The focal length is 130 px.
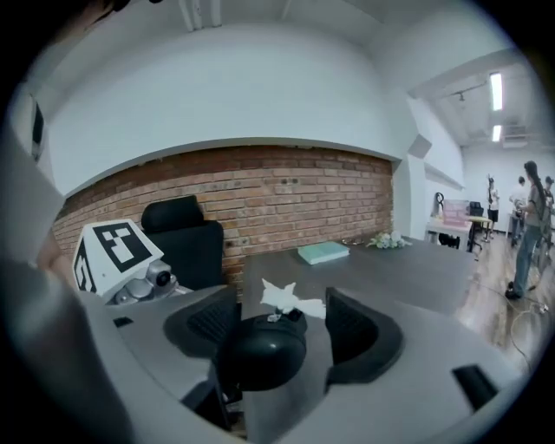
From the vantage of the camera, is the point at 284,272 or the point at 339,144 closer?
the point at 284,272

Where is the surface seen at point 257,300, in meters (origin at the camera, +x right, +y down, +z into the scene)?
(-0.074, 0.268, 0.404)

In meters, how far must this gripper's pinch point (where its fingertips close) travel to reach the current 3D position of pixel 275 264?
0.571

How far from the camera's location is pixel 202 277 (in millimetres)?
600

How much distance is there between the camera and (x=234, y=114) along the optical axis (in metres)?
0.574

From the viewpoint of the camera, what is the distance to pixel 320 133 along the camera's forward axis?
0.686 m

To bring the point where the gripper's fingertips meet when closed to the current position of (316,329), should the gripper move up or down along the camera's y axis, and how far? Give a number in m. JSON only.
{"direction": "down", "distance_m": 0.221}

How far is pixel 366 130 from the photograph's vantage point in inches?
29.98

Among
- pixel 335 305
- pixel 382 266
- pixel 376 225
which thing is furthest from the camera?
pixel 376 225

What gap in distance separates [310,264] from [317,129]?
2.542ft

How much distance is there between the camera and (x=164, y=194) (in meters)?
0.652

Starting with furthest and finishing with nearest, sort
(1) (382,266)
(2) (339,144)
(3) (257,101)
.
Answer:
(2) (339,144) > (3) (257,101) > (1) (382,266)

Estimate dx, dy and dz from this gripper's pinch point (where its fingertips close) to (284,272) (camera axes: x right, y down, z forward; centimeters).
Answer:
(3.4, 17.7, 46.2)

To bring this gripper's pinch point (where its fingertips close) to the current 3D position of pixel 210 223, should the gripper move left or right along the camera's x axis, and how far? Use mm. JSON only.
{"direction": "left", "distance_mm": 364}

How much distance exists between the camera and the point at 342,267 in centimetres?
55.4

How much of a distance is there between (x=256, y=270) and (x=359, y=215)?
902mm

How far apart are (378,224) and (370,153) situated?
627 mm

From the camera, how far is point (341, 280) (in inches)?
18.16

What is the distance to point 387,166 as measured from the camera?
3.297 feet

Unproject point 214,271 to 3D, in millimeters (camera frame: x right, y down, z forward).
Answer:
(-339, 264, 625)

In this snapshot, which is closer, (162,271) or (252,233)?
(162,271)

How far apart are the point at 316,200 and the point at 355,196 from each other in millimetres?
362

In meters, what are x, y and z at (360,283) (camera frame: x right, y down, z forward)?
(0.307, 0.232, 0.421)

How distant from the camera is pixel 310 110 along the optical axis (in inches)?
25.92

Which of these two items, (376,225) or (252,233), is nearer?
(252,233)

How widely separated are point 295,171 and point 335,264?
1.978 ft

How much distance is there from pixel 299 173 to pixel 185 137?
0.707 m
